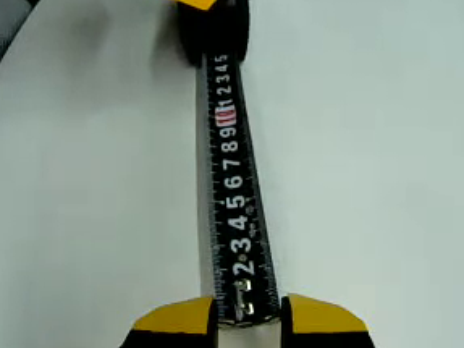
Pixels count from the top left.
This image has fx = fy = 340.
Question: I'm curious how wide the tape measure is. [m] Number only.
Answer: 0.021

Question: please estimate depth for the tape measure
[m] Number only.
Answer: 0.119

